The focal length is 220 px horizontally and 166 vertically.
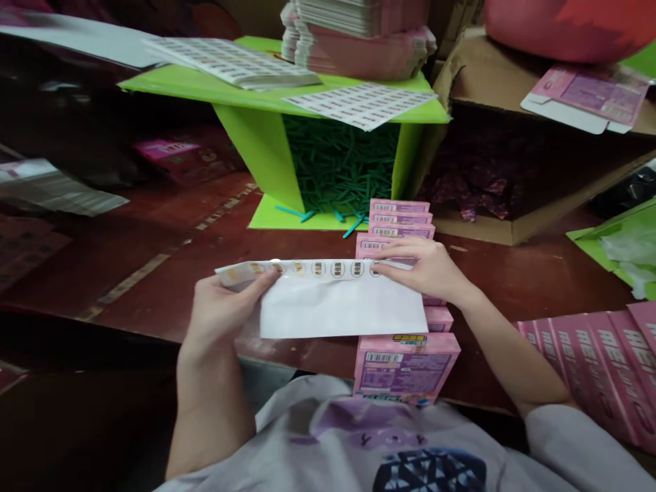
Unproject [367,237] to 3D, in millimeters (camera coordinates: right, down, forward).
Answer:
(71, -21, 389)

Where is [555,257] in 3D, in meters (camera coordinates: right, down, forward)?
(0.644, 0.047, 0.470)

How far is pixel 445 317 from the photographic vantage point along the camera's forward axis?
27.9cm

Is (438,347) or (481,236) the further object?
(481,236)

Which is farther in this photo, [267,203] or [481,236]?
[267,203]

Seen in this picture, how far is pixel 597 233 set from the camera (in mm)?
447

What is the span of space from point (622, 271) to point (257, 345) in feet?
3.142

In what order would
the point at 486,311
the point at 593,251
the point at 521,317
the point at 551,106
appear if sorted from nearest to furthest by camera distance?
the point at 486,311, the point at 551,106, the point at 521,317, the point at 593,251

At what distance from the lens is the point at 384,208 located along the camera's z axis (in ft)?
1.480

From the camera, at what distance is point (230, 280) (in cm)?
28.8

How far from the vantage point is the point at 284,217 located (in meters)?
0.649

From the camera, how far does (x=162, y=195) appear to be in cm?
75.3

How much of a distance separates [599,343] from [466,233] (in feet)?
1.346

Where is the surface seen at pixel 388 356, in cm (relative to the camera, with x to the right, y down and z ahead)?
(7.8, 19.0, 27.3)

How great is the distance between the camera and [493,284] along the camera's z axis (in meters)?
0.450

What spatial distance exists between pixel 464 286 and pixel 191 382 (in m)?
0.314

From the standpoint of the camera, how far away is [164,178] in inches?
30.63

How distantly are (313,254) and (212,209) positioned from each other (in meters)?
0.340

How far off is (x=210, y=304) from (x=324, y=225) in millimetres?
401

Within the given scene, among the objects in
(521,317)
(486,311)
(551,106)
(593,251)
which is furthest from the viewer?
(593,251)

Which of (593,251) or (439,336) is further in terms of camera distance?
(593,251)

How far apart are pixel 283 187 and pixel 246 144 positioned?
0.423ft

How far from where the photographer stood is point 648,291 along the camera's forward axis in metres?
0.364
